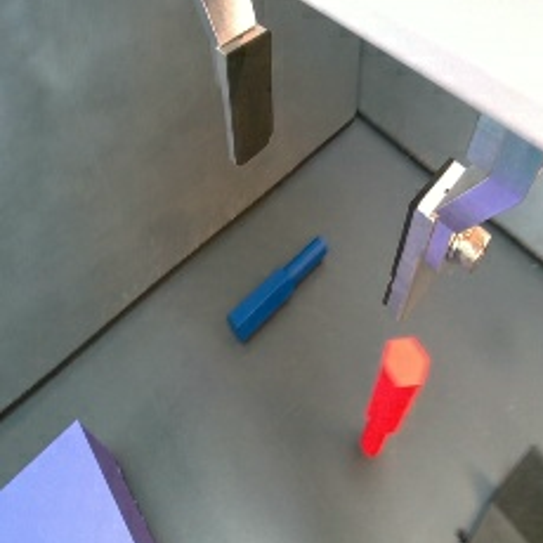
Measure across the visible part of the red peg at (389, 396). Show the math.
Physical span ≈ 2.0 cm
Edges: (374, 393), (411, 402)
Span in the image = √((411 − 374)² + (402 − 393)²) = 38 px
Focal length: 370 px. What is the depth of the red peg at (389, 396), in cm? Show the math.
Distance = focal length × physical span ÷ span in the image = 370 × 2.0 ÷ 38 = 19.5 cm
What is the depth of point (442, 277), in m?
0.336
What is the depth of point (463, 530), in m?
0.245
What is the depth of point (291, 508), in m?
0.251
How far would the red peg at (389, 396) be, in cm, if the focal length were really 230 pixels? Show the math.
Distance = focal length × physical span ÷ span in the image = 230 × 2.0 ÷ 38 = 12.1 cm
